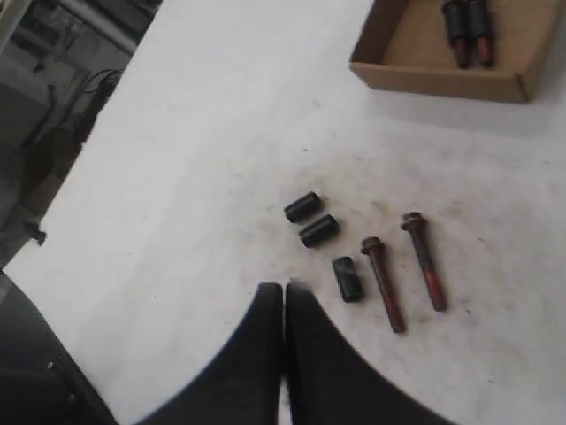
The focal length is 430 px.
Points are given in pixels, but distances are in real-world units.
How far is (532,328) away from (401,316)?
8.7 centimetres

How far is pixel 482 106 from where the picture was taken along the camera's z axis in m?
0.361

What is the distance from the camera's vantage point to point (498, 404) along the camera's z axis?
10.91 inches

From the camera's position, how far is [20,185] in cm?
211.2

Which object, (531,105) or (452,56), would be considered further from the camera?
(452,56)

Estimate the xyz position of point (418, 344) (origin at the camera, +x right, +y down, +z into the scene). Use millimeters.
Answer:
(99, 111, 319)

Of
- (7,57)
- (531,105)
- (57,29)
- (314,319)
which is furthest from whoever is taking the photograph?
(57,29)

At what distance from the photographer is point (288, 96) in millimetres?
504

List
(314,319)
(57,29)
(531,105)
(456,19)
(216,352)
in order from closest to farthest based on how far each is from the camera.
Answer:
(314,319)
(531,105)
(456,19)
(216,352)
(57,29)

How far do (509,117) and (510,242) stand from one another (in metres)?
0.102

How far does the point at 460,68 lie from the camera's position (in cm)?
38.4

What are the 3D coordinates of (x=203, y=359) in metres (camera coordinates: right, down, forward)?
(-0.079, 0.165, 0.431)

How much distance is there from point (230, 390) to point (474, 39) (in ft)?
1.270

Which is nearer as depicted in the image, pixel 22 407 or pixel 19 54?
pixel 22 407

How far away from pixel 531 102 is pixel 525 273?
134 mm

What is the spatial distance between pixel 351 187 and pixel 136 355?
1.011 feet

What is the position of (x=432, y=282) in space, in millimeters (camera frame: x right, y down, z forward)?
(110, 66, 320)

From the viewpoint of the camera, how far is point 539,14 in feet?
1.180

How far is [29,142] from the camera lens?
2854mm

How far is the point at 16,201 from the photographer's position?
270.2 cm

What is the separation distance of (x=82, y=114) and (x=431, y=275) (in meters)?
2.095

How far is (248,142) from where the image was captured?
516 mm

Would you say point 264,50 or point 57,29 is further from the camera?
point 57,29
